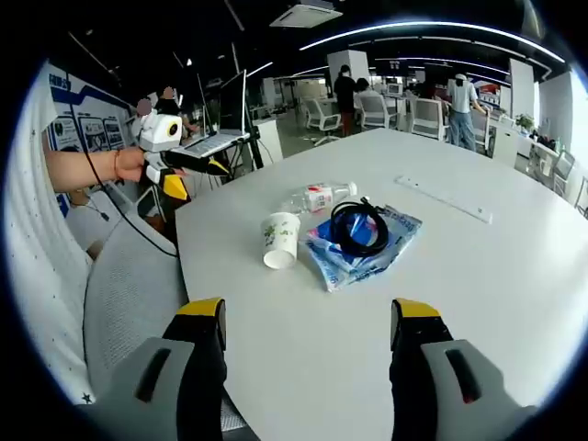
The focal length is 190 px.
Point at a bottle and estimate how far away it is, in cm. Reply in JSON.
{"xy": [310, 197], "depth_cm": 41.2}
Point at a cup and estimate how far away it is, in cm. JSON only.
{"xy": [280, 227], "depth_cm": 31.9}
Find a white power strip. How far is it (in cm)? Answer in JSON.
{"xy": [424, 187], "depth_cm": 45.5}
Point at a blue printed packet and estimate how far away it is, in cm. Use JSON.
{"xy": [342, 268], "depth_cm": 28.5}
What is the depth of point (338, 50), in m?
4.320
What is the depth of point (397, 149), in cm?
71.8
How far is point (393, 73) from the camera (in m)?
2.590
